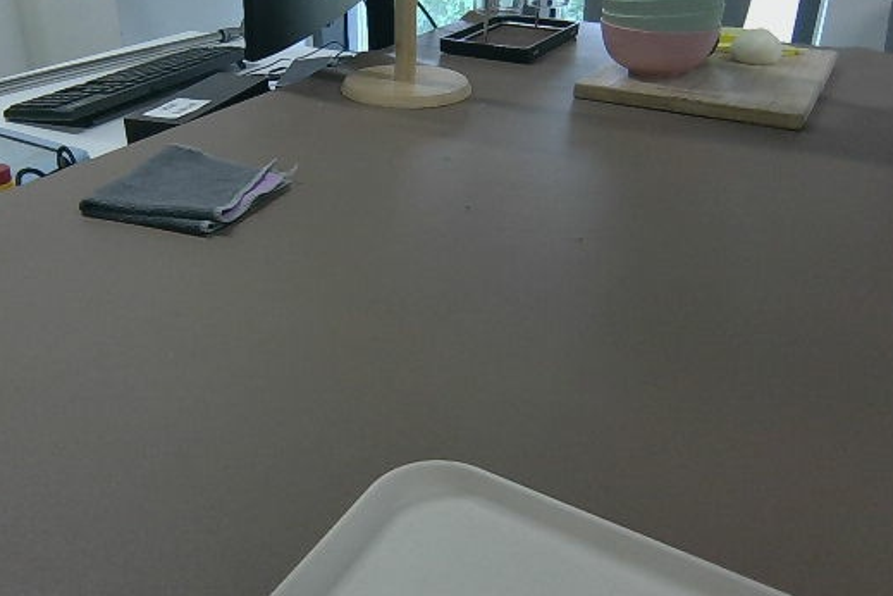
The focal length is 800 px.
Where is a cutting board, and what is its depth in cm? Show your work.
Position in the image: (776, 95)
Edges: (575, 88), (821, 88)
Apparent span = 821 - 575 = 246 px
True span ≈ 26.3 cm
Distance = focal length * true span / apparent span = 800 * 26.3 / 246 = 85.5 cm
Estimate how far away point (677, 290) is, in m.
0.501
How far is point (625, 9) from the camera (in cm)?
86.8
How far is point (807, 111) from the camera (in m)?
0.801
